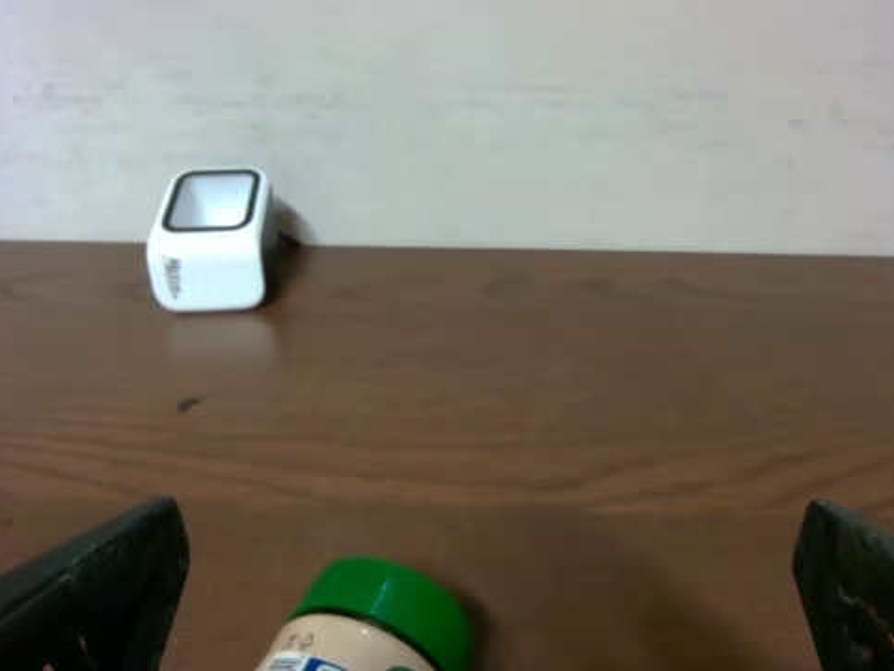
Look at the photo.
If the hand keeps moving straight where it points, how far until the fingertips are level with the jar @ (x=380, y=621)?
About 6.7 centimetres
The jar @ (x=380, y=621), relative to the gripper: left side or right side?
Left
What's the vertical misalignment between the gripper heading and the jar @ (x=380, y=621), seen in the wrist cam?
Down by 9.5 centimetres
